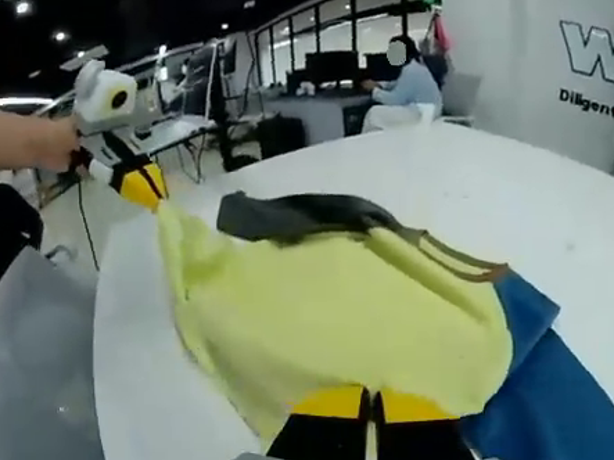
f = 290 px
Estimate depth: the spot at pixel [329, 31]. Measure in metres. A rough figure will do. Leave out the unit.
4.3
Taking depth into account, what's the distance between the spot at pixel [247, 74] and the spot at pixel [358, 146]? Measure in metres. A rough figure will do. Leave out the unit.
6.9
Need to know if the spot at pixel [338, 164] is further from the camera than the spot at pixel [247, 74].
No.
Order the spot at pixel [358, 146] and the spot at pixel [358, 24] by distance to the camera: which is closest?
spot at pixel [358, 146]
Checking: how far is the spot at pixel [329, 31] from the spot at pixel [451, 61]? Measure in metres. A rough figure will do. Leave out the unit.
3.1
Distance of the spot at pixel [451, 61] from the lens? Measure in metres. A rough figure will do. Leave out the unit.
2.1
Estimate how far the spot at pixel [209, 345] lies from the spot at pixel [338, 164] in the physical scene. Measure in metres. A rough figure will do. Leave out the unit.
0.5
